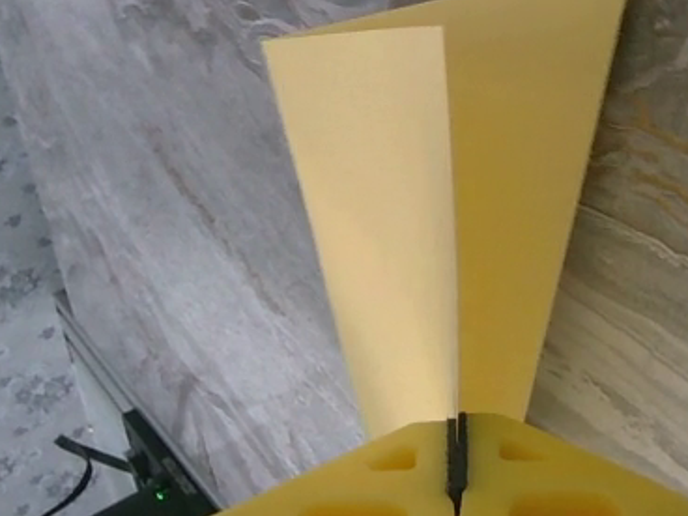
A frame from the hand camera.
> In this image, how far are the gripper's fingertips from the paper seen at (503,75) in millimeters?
55
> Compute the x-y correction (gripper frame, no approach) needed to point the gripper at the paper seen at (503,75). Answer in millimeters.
7 right, then 39 up
